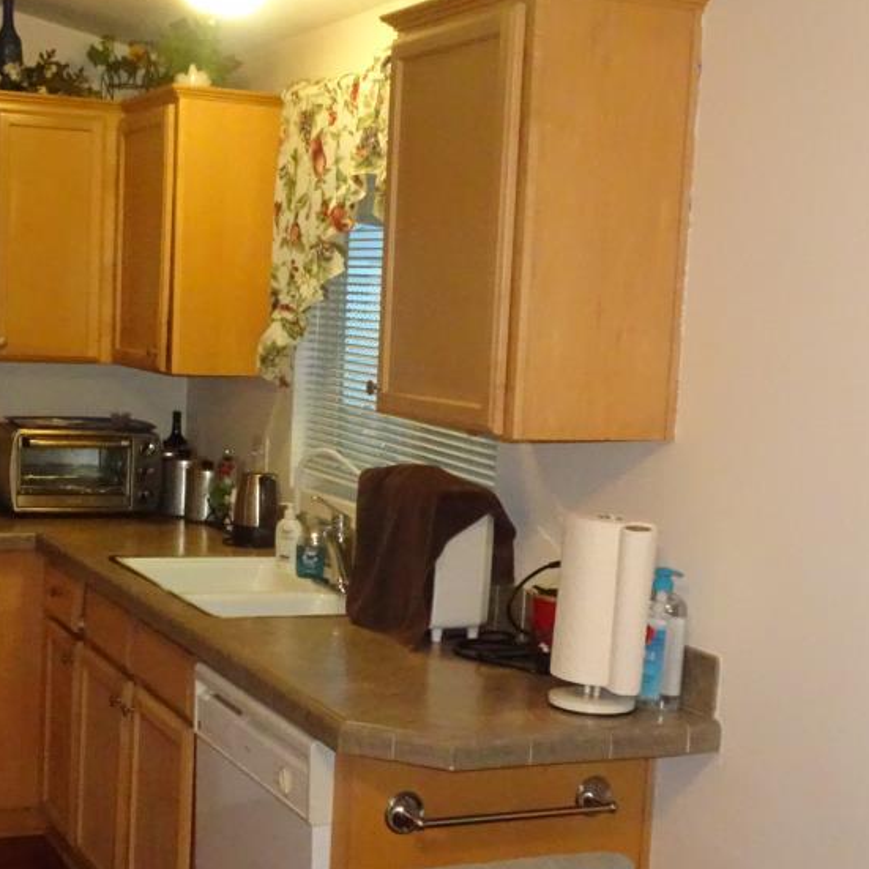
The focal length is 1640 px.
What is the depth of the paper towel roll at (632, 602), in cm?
292.0
